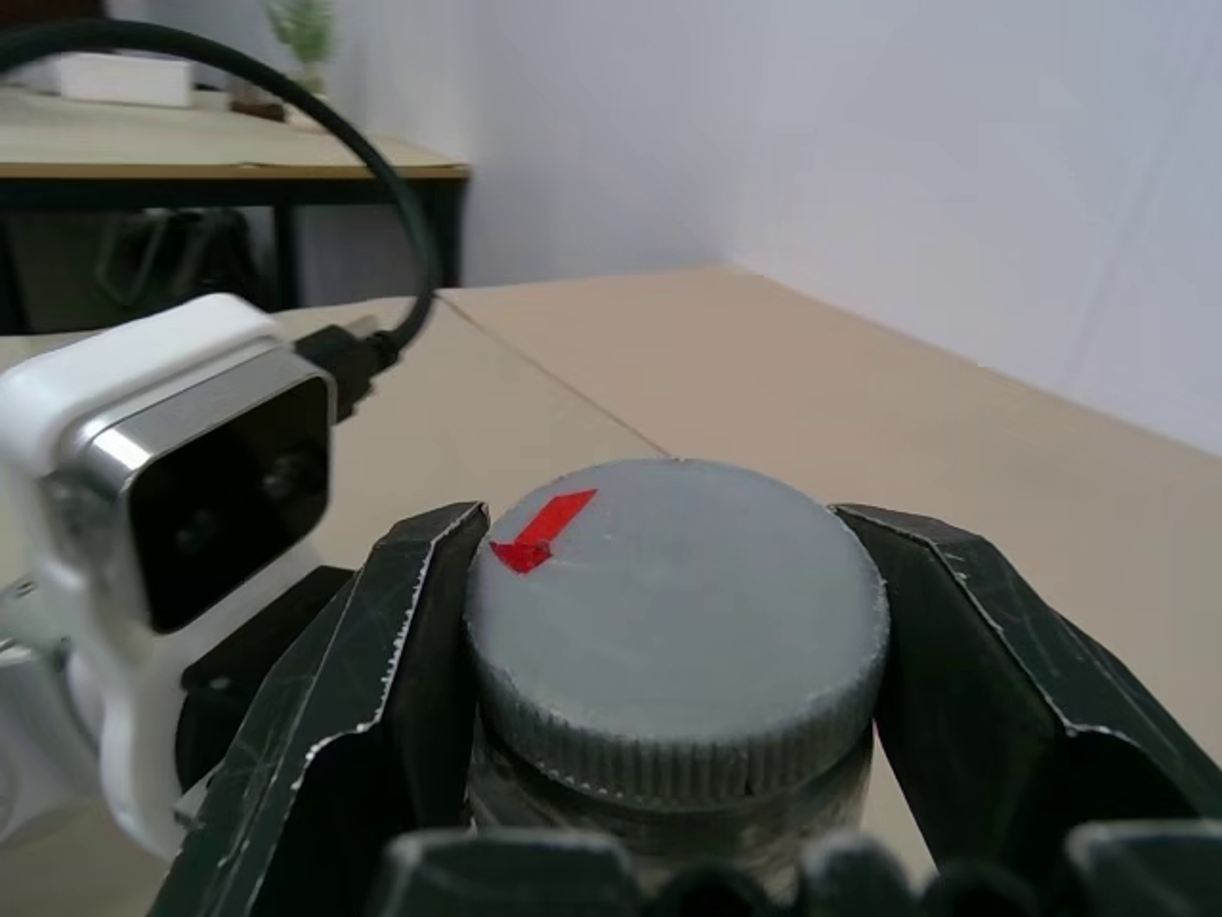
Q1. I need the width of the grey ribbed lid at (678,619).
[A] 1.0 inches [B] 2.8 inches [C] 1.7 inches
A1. C

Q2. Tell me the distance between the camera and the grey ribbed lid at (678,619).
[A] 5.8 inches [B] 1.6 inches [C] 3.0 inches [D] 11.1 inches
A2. C

